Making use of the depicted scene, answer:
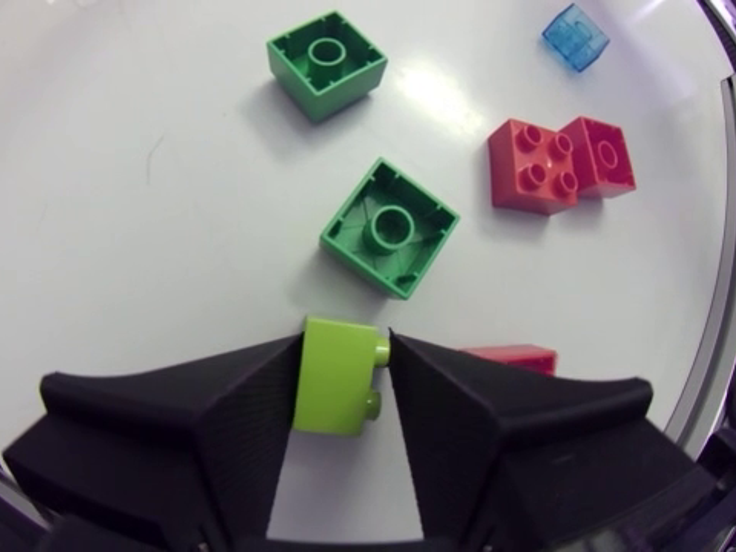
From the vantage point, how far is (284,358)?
83 mm

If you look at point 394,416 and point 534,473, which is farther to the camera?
point 394,416

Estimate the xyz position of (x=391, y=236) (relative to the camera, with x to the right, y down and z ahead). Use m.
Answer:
(0.008, -0.013, 0.111)

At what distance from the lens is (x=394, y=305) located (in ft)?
0.41

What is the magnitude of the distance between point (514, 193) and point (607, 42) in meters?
0.14

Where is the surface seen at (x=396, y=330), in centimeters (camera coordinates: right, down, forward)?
(1.0, 2.0, 12.3)

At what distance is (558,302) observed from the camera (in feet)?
0.45

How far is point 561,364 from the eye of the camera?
0.443 feet

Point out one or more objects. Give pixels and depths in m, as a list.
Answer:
- lime brick (336, 382): 0.094 m

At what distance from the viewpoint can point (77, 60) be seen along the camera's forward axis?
10.3 centimetres

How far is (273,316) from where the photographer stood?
0.12 meters

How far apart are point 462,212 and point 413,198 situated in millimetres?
31

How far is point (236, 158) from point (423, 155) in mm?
72

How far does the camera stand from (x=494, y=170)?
130 mm

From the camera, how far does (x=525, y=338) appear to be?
13.2 cm

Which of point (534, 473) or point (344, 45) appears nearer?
point (534, 473)

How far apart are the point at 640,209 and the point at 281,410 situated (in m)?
0.20

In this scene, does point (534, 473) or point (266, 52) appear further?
point (266, 52)
